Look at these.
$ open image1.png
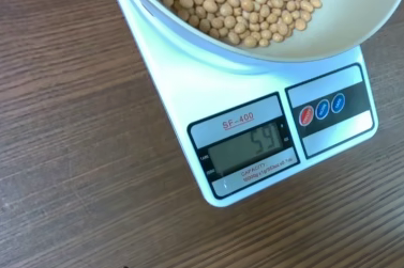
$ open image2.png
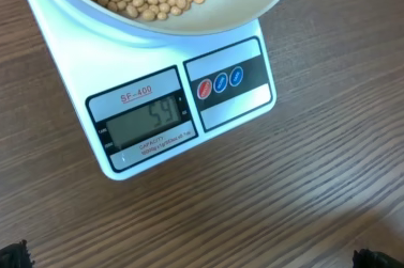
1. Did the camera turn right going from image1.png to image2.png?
yes
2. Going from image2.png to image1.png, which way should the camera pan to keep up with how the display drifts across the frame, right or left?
right
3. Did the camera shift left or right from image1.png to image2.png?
right
